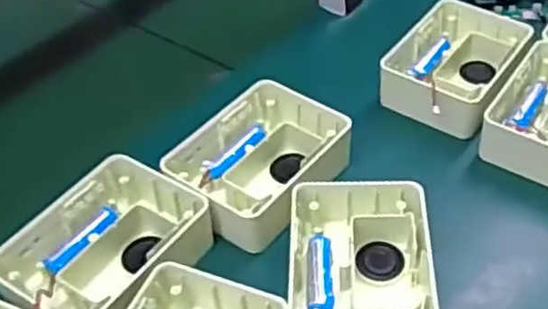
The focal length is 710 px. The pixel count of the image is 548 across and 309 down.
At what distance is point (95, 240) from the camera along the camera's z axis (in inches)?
22.18

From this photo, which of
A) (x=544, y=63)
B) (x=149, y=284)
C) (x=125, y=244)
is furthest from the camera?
(x=544, y=63)

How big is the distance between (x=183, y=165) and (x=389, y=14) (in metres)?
0.35

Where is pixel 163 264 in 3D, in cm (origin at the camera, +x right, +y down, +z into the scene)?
(-7.9, 8.1, 52.1)

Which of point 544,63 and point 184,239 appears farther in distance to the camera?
point 544,63

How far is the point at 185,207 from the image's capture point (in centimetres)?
58.0

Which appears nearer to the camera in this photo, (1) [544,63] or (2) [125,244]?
(2) [125,244]

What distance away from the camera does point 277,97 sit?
66.9 cm

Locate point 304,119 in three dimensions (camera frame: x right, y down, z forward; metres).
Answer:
(0.029, -0.032, 0.654)

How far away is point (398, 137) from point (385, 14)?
0.20 meters

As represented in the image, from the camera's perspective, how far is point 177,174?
59.7cm

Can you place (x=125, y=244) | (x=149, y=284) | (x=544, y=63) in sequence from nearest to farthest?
(x=149, y=284) < (x=125, y=244) < (x=544, y=63)

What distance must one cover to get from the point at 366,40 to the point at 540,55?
0.658ft

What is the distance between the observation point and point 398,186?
1.849 ft

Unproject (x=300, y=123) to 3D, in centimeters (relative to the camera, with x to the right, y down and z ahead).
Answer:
(2.6, -2.9, 66.4)

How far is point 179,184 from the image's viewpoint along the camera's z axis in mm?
585

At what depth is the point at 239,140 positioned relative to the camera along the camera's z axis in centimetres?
64.3

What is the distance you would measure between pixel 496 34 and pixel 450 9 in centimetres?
5.7

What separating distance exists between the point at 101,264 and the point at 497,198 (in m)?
0.36

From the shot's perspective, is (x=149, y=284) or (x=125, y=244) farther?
(x=125, y=244)

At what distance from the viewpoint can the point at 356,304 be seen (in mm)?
539

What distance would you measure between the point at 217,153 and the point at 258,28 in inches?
9.97

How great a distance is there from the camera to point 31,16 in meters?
1.05
